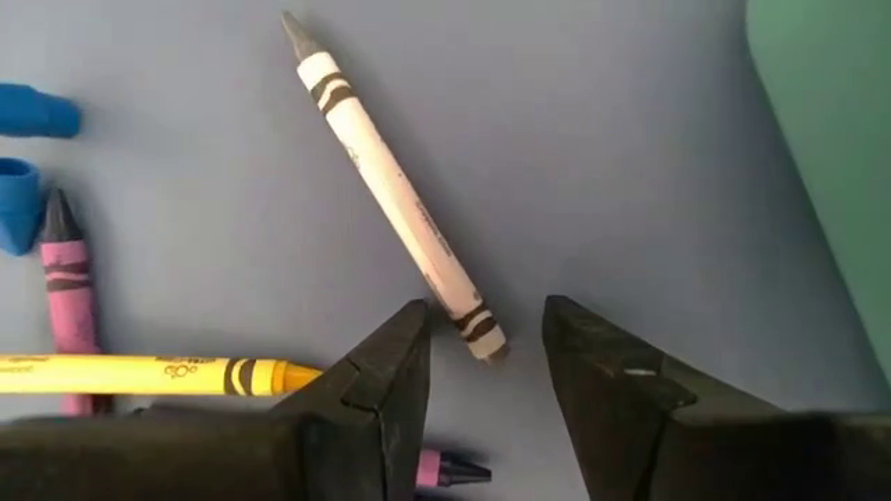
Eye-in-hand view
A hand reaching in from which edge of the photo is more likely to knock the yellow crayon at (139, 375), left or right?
left
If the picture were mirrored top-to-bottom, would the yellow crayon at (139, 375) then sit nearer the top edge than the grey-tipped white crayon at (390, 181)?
yes
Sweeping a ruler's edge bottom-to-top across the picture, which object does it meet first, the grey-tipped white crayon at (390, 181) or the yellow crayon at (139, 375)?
the yellow crayon
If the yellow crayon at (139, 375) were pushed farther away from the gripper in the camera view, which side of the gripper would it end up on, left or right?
left
